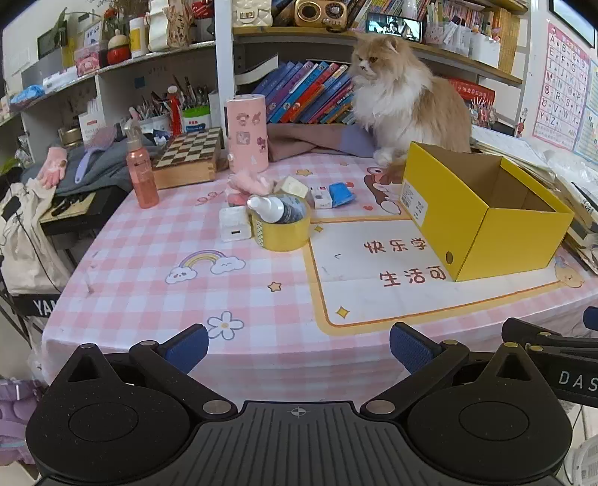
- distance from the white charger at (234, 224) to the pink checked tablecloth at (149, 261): 13.8 centimeters
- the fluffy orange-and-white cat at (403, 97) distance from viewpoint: 48.3 centimeters
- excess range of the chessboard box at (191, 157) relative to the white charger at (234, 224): 15.6 centimeters
